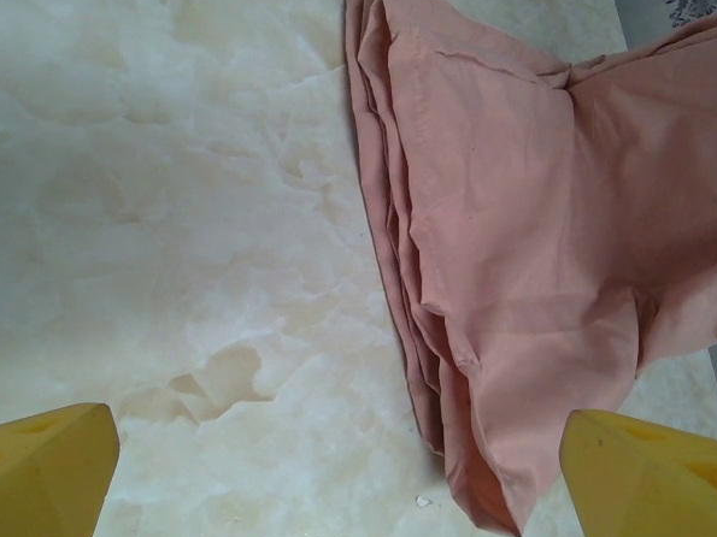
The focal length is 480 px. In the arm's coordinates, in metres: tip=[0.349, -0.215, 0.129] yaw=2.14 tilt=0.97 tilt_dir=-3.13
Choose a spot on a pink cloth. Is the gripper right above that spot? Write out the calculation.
Pink cloth: pixel (548, 196)
Going straight down, the gripper lands at: (156, 420)
Offset right in the picture ≈ 0.274 m
Offset up in the picture ≈ 0.165 m
Picture right, in the arm's axes = (cos(yaw), sin(yaw)) = (cos(2.14), sin(2.14)) = (-0.539, 0.842)
Picture up, in the arm's axes = (-sin(yaw), cos(yaw)) = (-0.842, -0.539)
Move = offset right · picture right + offset up · picture up = 0.274 · (-0.539, 0.842) + 0.165 · (-0.842, -0.539) = (-0.287, 0.142) m
Target = tip + move = (0.349, -0.215) + (-0.287, 0.142) = (0.062, -0.073) m
Distance to move = √((-0.287)² + 0.142²) = 0.320 m
Lined up (within 0.02 m)? 0.320 ≥ 0.02, so no
